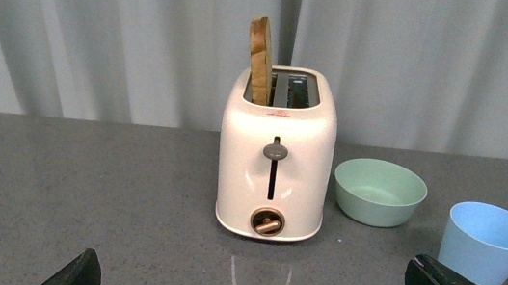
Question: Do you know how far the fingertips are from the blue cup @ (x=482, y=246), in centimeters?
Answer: 35.8 cm

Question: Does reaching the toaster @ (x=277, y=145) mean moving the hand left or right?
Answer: right

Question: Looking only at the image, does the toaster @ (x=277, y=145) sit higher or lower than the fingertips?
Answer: higher

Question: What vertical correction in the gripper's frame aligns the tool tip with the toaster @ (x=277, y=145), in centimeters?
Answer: down by 8.5 cm

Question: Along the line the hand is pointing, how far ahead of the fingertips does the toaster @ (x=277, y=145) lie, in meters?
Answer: 0.266 m

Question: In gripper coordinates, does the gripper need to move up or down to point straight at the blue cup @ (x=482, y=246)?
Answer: down

